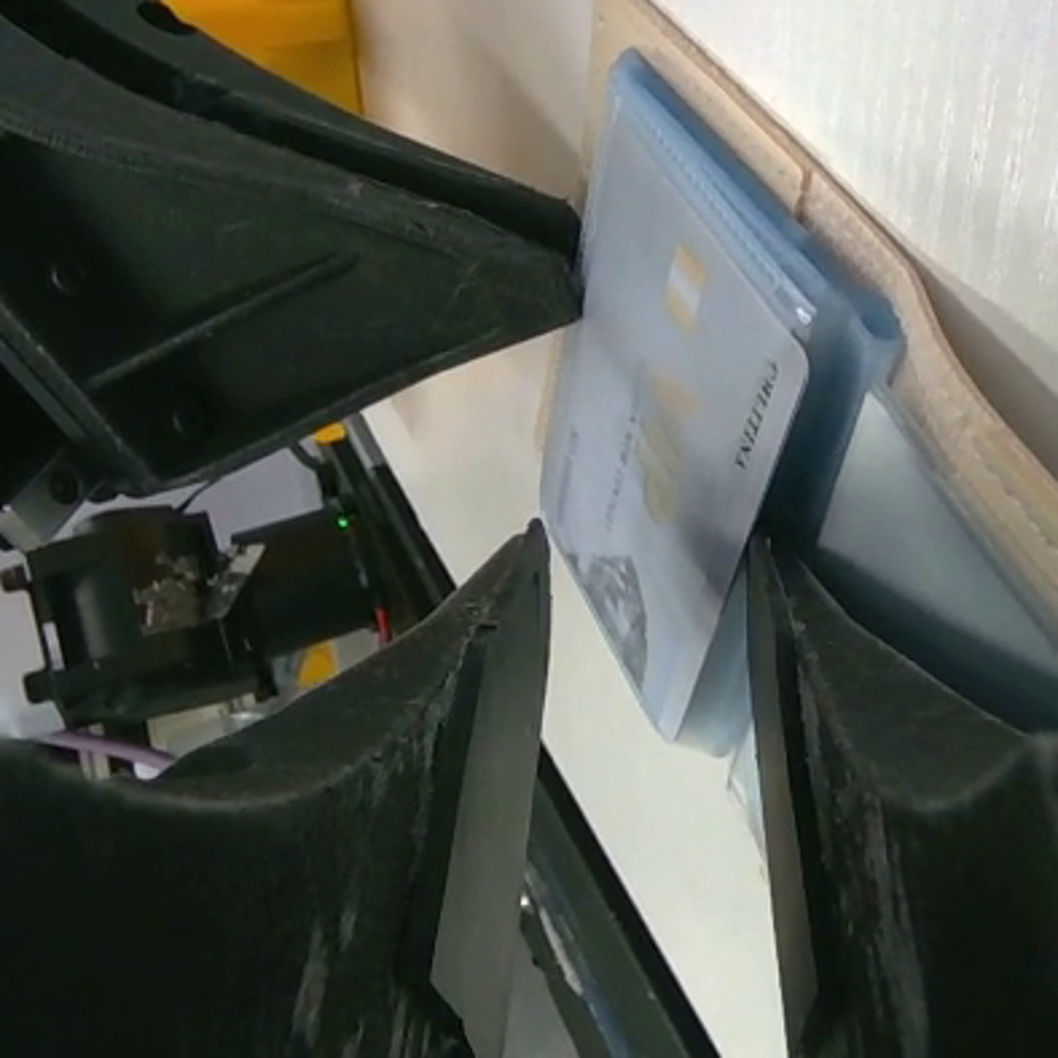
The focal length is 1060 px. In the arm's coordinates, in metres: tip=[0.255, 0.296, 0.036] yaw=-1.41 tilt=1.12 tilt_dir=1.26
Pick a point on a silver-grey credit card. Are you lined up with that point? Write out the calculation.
Silver-grey credit card: pixel (686, 366)
Where the gripper would land, going straight down: (692, 544)
Error right in the picture ≈ -0.006 m
Error up in the picture ≈ 0.025 m
Picture right, in the arm's axes = (cos(yaw), sin(yaw)) = (cos(-1.41), sin(-1.41)) = (0.160, -0.987)
Picture up, in the arm's axes = (-sin(yaw), cos(yaw)) = (0.987, 0.160)
Move = error right × picture right + error up × picture up = -0.006 × (0.160, -0.987) + 0.025 × (0.987, 0.160) = (0.024, 0.010) m
Target = tip + move = (0.255, 0.296) + (0.024, 0.010) = (0.279, 0.306) m
Distance to move = √(0.024² + 0.010²) = 0.026 m
Lined up (within 0.02 m)? 0.026 ≥ 0.02, so no
